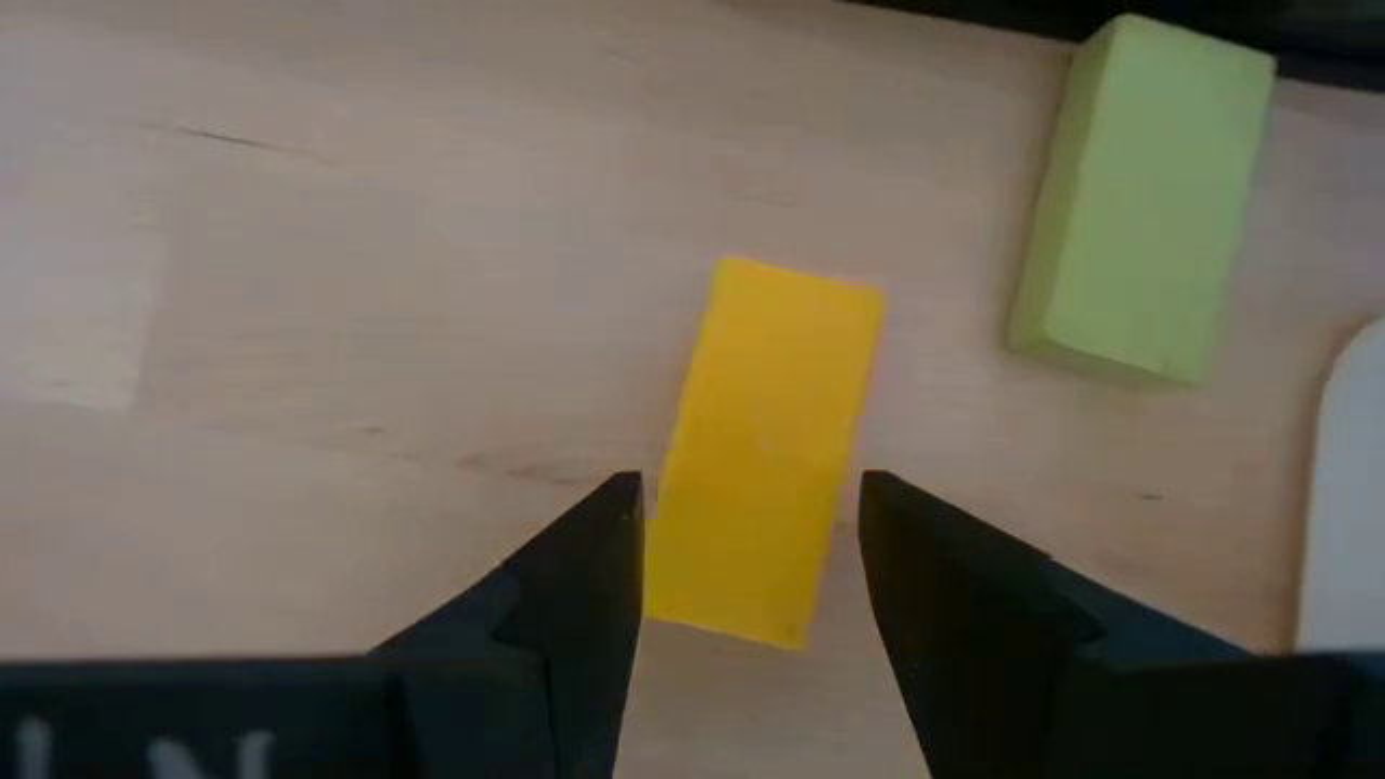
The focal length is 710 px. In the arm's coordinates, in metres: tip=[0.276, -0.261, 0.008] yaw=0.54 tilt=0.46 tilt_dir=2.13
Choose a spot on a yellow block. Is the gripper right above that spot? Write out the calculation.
Yellow block: at (762, 442)
Where the gripper would land: (753, 508)
Error right in the picture ~ 0.002 m
Error up in the picture ~ 0.011 m
Picture right, in the arm's axes = (cos(yaw), sin(yaw)) = (cos(0.54), sin(0.54)) = (0.858, 0.514)
Picture up, in the arm's axes = (-sin(yaw), cos(yaw)) = (-0.514, 0.858)
Move = error right * picture right + error up * picture up = 0.002 * (0.858, 0.514) + 0.011 * (-0.514, 0.858) = (-0.004, 0.010) m
Goal = tip + move = (0.276, -0.261) + (-0.004, 0.010) = (0.272, -0.251) m
Distance to move = sqrt((-0.004)**2 + 0.010**2) = 0.011 m
Lined up (within 0.02 m)? 0.011 < 0.02, so yes
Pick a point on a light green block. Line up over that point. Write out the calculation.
Light green block: at (1143, 195)
Where the gripper would land: (753, 508)
Error right in the picture ~ 0.071 m
Error up in the picture ~ 0.056 m
Picture right, in the arm's axes = (cos(yaw), sin(yaw)) = (cos(0.54), sin(0.54)) = (0.858, 0.514)
Picture up, in the arm's axes = (-sin(yaw), cos(yaw)) = (-0.514, 0.858)
Move = error right * picture right + error up * picture up = 0.071 * (0.858, 0.514) + 0.056 * (-0.514, 0.858) = (0.032, 0.085) m
Goal = tip + move = (0.276, -0.261) + (0.032, 0.085) = (0.308, -0.176) m
Distance to move = sqrt(0.032**2 + 0.085**2) = 0.091 m
Lined up before the move (within 0.02 m)? 0.091 >= 0.02, so no
